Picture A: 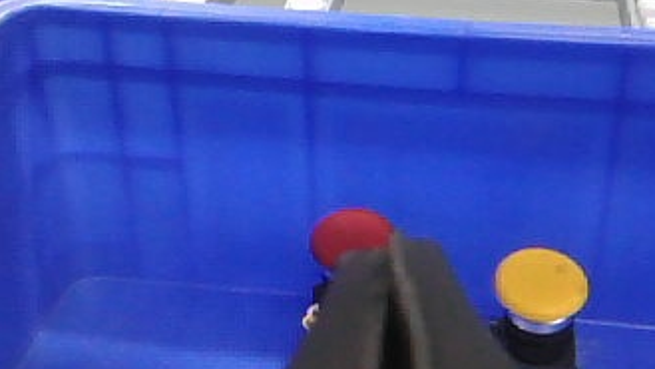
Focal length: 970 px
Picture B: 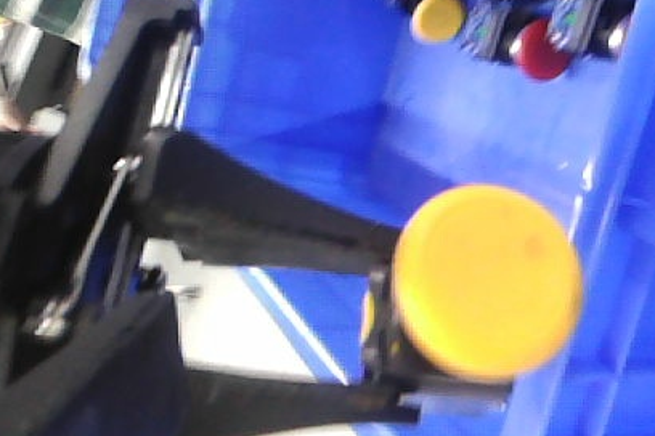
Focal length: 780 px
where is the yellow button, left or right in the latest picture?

Right

